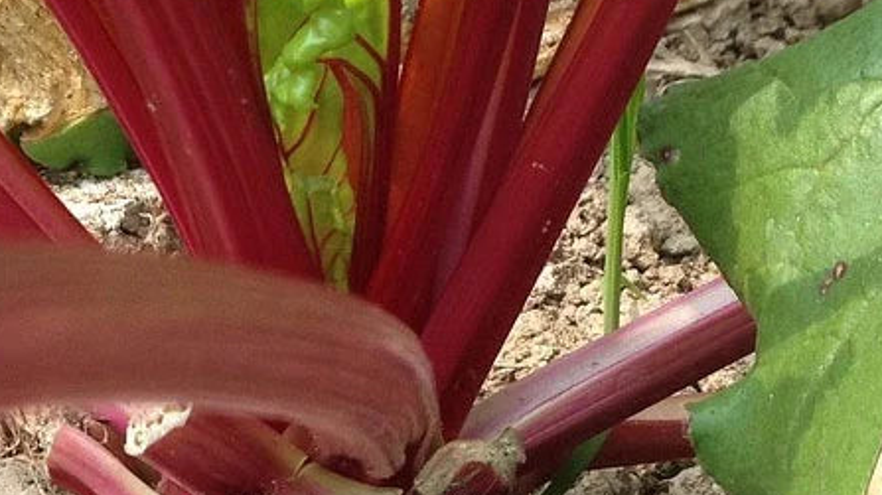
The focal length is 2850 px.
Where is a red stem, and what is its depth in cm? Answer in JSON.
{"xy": [618, 373], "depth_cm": 39.5}
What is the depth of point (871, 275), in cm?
35.1
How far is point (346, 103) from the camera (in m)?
0.38
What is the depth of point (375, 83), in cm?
37.8
